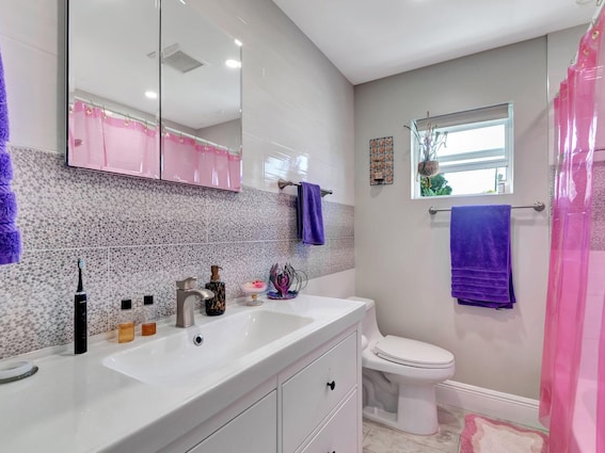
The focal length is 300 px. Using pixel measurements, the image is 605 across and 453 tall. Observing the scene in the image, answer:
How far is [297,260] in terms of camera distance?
5.79ft

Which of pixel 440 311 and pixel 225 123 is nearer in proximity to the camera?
pixel 225 123

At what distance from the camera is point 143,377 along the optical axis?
0.82m

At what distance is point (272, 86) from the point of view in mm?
1633

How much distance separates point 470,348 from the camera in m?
2.03

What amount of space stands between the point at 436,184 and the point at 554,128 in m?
0.76

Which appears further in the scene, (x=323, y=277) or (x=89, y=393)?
(x=323, y=277)

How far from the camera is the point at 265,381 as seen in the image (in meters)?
0.77

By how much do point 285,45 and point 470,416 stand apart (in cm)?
259

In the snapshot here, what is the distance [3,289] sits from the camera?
0.72 m

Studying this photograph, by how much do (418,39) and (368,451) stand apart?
8.19 feet

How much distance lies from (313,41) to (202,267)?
64.5 inches

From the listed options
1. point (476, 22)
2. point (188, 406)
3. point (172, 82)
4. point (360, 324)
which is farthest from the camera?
point (476, 22)

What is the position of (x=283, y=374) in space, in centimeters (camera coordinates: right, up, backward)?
(-5, -42, -85)

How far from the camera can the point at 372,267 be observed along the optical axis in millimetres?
2403

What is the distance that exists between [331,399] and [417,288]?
4.43 feet

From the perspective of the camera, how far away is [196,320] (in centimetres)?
110

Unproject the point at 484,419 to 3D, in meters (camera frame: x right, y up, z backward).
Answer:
(1.17, -1.24, -1.89)

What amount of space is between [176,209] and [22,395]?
26.0 inches

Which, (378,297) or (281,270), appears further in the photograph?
(378,297)

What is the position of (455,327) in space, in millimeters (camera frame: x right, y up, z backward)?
(1076, -714, -2074)

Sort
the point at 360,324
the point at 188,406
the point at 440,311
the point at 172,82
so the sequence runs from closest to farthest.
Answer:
the point at 188,406 → the point at 172,82 → the point at 360,324 → the point at 440,311

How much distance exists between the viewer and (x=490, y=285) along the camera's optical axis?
1888 millimetres
